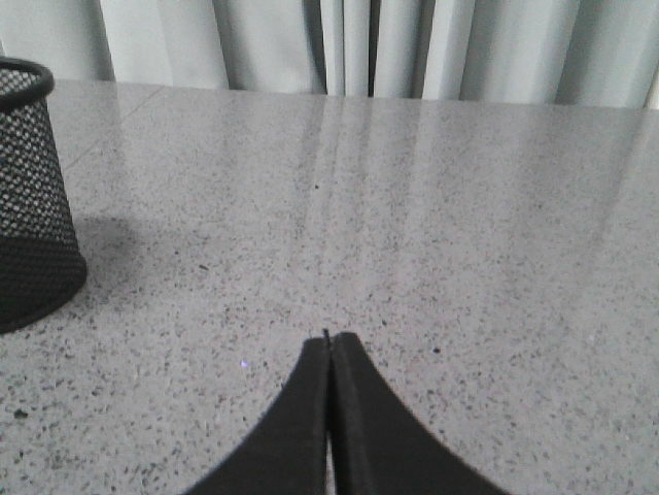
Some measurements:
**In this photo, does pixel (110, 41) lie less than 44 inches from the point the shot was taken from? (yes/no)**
Yes

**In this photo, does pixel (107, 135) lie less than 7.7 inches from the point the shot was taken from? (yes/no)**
No

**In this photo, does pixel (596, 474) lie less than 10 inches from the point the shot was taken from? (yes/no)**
Yes

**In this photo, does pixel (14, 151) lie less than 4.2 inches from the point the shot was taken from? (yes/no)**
No

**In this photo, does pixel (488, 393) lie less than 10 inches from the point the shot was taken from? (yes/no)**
Yes

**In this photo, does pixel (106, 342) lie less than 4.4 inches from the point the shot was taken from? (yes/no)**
No

